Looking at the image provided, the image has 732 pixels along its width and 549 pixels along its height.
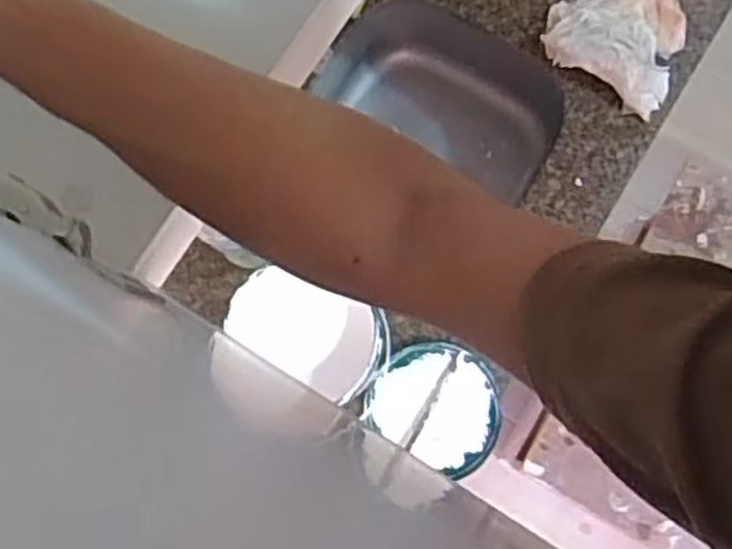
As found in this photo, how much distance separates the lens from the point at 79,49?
0.37 metres

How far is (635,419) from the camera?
0.862 feet

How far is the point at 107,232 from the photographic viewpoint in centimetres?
45.3

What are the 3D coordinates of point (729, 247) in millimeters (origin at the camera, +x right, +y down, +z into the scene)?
(639, -49, 1456)

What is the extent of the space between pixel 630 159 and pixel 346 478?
74.9 centimetres

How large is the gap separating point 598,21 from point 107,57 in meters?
0.93

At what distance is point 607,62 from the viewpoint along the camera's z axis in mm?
1131

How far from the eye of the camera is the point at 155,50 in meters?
0.38

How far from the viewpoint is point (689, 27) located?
45.81 inches

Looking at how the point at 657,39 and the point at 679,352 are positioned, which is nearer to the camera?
the point at 679,352

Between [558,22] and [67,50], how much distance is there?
0.93 meters

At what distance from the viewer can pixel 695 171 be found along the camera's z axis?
1472 mm

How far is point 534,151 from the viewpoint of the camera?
55.33 inches

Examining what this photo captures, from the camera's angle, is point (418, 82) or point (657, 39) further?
point (418, 82)

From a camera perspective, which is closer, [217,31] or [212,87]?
[212,87]

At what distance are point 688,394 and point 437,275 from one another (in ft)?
0.36

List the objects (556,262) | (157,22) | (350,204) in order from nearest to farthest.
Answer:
1. (556,262)
2. (350,204)
3. (157,22)

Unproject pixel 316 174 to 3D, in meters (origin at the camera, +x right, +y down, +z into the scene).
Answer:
(-0.021, -0.044, 0.356)

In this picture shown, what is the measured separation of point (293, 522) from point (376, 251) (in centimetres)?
29.5

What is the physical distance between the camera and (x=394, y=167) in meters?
0.35

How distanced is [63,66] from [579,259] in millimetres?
246

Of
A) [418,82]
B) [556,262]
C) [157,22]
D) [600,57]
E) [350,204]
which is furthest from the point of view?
[418,82]

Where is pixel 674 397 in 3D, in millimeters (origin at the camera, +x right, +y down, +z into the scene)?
(93, 37, 254)
